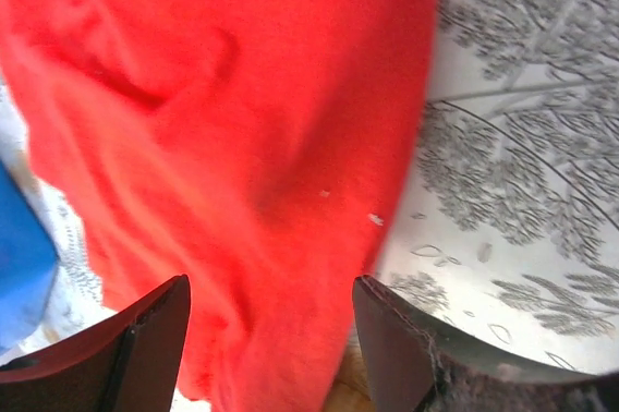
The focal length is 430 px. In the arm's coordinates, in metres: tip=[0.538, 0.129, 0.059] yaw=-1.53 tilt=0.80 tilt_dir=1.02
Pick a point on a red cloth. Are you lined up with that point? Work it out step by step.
Red cloth: pixel (220, 106)
Going straight down, the gripper lands at: (315, 247)
Gap right in the picture ≈ -0.034 m
Gap up in the picture ≈ 0.052 m
Picture right, in the arm's axes = (cos(yaw), sin(yaw)) = (cos(-1.53), sin(-1.53)) = (0.041, -0.999)
Picture up, in the arm's axes = (-sin(yaw), cos(yaw)) = (0.999, 0.041)
Move = gap right · picture right + gap up · picture up = -0.034 · (0.041, -0.999) + 0.052 · (0.999, 0.041) = (0.051, 0.036) m
New position = tip + move = (0.538, 0.129) + (0.051, 0.036) = (0.589, 0.165) m
Length of the move = √(0.051² + 0.036²) = 0.062 m
Lined up (within 0.02 m)? 0.062 ≥ 0.02, so no
